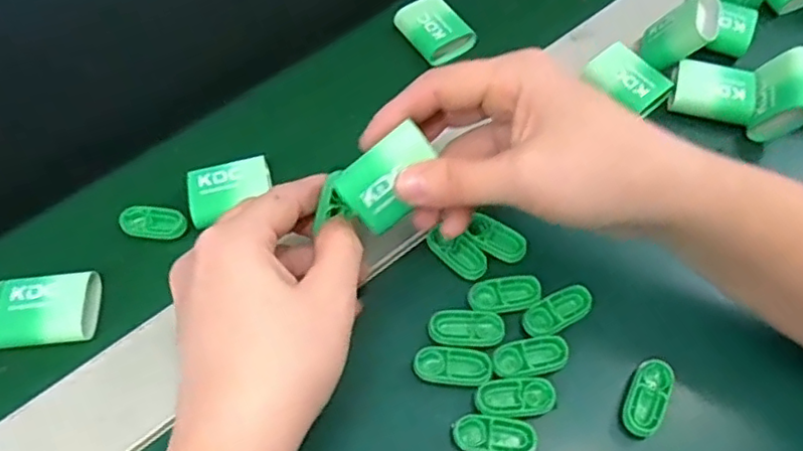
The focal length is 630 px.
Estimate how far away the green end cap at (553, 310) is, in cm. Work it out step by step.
Opposite edges: (524, 330), (590, 292)
True size ≈ 3.6 cm
Size in pixels = √((590 - 524)² + (330 - 292)²) = 76 px
Distance = focal length · true size / size in pixels = 630 · 3.6 / 76 = 29.8 cm
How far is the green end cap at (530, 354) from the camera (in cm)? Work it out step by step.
Opposite edges: (492, 363), (569, 351)
True size ≈ 3.5 cm
Size in pixels = √((569 - 492)² + (363 - 351)²) = 78 px
Distance = focal length · true size / size in pixels = 630 · 3.5 / 78 = 28.3 cm
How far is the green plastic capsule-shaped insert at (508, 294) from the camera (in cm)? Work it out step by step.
Opposite edges: (466, 299), (541, 290)
True size ≈ 3.6 cm
Size in pixels = √((541 - 466)² + (299 - 290)²) = 76 px
Distance = focal length · true size / size in pixels = 630 · 3.6 / 76 = 29.8 cm
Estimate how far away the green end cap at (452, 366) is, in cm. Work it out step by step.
Opposite edges: (412, 363), (492, 371)
True size ≈ 3.6 cm
Size in pixels = √((492 - 412)² + (371 - 363)²) = 80 px
Distance = focal length · true size / size in pixels = 630 · 3.6 / 80 = 28.4 cm
